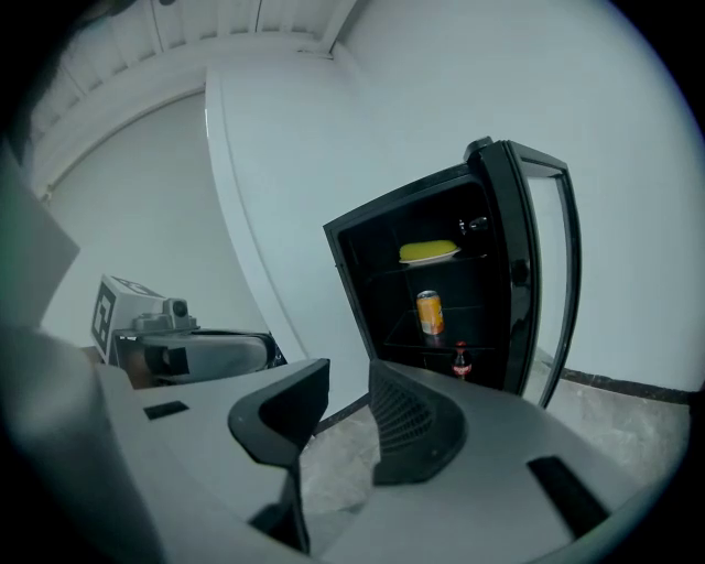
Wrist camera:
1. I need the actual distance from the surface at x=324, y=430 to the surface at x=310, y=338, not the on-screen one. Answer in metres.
Roughly 0.659 m.
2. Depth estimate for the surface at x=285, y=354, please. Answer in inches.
29.4 in from the camera.
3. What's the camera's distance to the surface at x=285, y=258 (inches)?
Approximately 29.2 in.
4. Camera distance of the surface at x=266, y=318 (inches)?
Depth: 28.0 in.
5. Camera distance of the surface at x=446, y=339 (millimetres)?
That's 415 mm.
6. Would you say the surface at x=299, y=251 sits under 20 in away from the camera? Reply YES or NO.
NO
